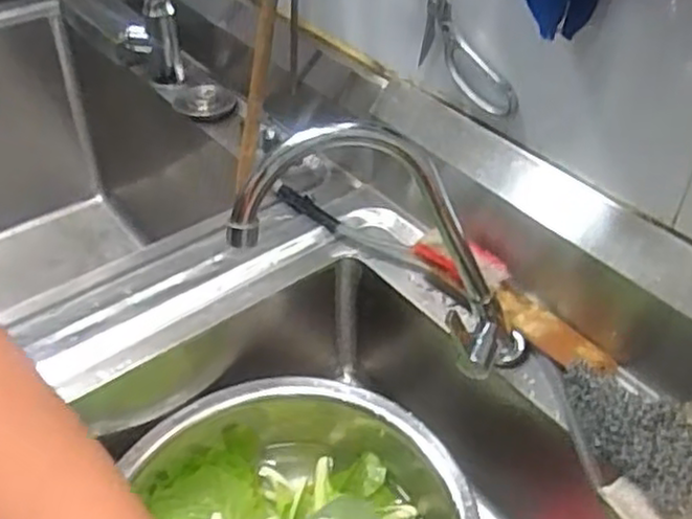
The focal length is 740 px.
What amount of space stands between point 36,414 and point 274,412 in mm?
468

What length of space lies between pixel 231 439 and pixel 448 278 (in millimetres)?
278

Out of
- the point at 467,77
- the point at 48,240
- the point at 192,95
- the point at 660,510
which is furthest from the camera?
the point at 48,240

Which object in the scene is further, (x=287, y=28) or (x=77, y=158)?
(x=77, y=158)

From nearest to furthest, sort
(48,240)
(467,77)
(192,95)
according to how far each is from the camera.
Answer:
(467,77) < (192,95) < (48,240)

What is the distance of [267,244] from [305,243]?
4.0cm

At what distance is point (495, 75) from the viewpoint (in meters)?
0.67

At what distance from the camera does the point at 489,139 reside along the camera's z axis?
71.4 cm

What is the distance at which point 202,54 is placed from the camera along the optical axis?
3.597ft

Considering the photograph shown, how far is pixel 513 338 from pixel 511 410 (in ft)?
0.76

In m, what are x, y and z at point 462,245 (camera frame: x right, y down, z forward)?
(0.099, -0.014, 0.614)

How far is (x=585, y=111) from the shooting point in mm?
675

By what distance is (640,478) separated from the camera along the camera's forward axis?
21.83 inches

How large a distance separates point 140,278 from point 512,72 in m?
0.43

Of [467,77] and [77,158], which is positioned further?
[77,158]

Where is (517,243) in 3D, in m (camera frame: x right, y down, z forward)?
(0.167, -0.018, 0.704)

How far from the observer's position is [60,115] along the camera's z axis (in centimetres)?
136.1

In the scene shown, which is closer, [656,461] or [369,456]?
[656,461]

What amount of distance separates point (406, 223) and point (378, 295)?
0.281 ft

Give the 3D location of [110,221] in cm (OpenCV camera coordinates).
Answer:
(-44.8, -7.9, 143.9)

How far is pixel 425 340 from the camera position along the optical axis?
88.9 cm

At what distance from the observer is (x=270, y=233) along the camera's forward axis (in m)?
0.81

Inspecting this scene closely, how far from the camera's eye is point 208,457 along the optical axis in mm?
771
